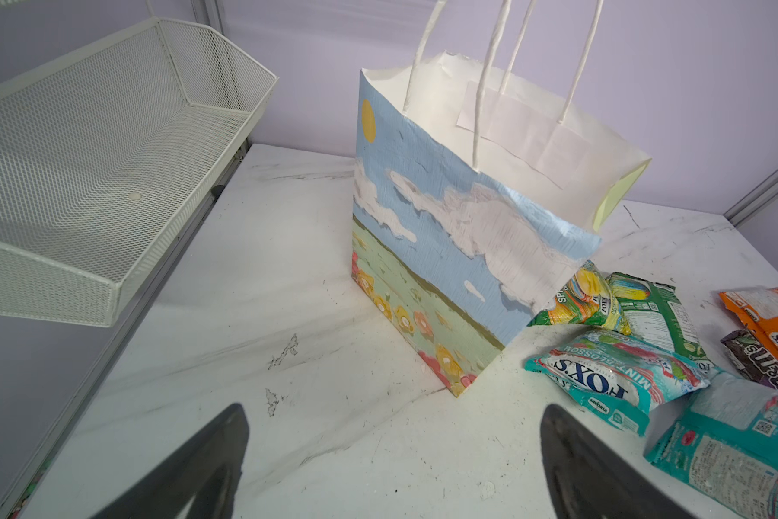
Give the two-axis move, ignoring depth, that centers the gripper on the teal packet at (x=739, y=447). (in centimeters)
Right by 33.6 cm / down by 19.5 cm.

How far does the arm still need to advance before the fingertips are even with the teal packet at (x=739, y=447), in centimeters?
10.9 cm.

